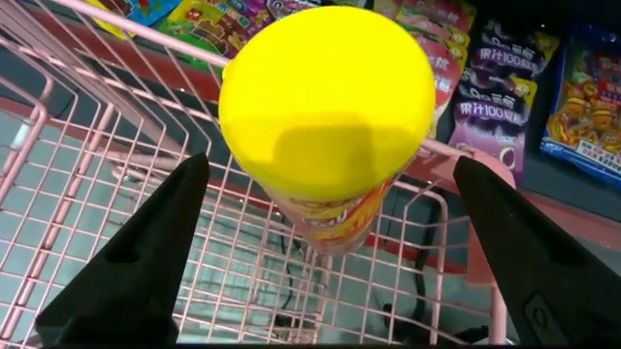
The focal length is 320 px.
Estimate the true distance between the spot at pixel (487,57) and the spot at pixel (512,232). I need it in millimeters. 460 millimeters
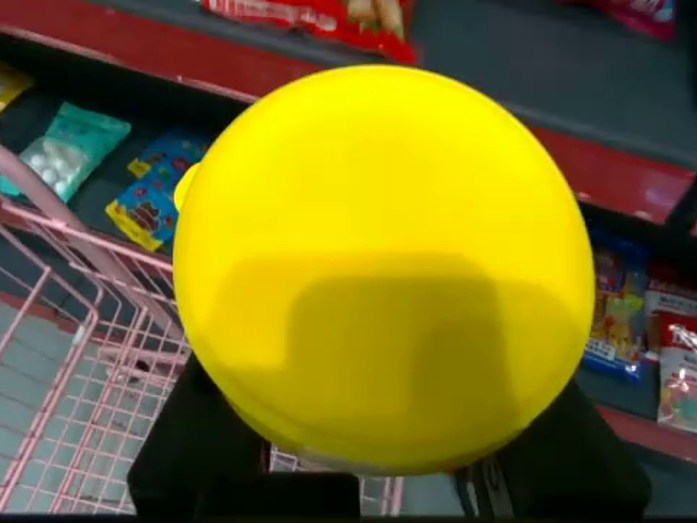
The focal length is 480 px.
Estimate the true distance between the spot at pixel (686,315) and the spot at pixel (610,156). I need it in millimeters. 513 millimeters
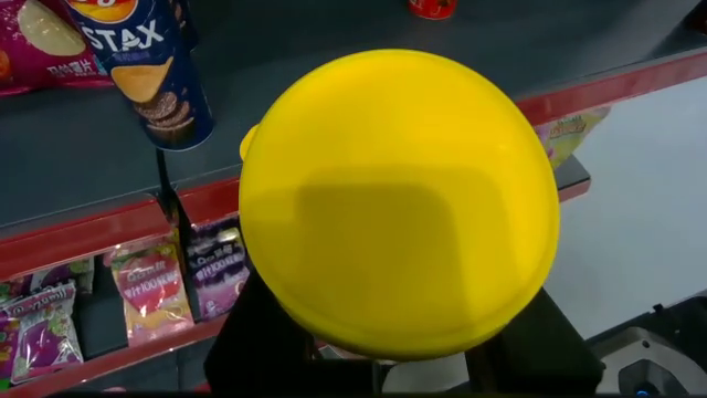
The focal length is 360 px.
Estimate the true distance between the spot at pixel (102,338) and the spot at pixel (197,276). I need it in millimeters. 184 millimeters
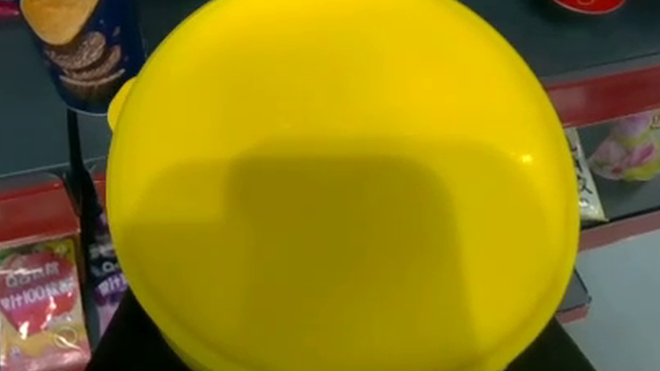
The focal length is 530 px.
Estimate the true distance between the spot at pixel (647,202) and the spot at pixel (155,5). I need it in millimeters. 819 millimeters
